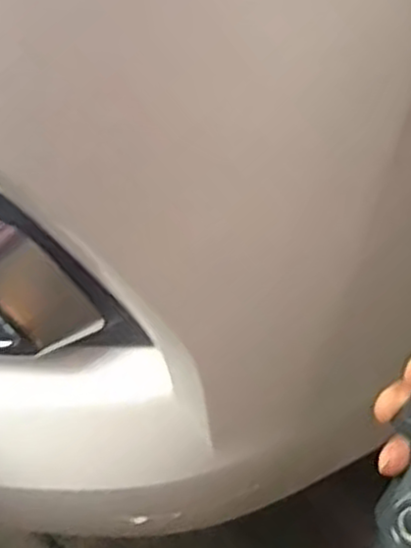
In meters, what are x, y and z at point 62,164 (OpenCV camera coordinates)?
(-0.066, -0.050, 0.378)

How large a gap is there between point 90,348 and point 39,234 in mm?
88

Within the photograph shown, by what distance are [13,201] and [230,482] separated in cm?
23.5

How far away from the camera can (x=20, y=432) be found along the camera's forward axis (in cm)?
48.9

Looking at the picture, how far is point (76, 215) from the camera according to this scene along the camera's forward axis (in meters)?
0.40

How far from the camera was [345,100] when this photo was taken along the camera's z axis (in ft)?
1.19

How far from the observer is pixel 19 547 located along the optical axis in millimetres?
967

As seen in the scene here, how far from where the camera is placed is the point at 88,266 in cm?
42.4

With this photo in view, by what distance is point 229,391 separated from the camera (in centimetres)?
45.4

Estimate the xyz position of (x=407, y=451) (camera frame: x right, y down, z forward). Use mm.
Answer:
(88, 77, 325)

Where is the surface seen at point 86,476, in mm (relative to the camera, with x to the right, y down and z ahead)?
(-76, 130, 495)

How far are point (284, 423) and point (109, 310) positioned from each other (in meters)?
0.12

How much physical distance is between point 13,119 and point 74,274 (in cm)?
10.7

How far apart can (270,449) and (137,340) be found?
109 mm

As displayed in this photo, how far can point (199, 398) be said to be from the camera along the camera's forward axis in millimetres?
461

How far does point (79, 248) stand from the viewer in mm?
417

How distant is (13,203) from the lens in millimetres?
399

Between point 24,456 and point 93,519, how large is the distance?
0.07 metres
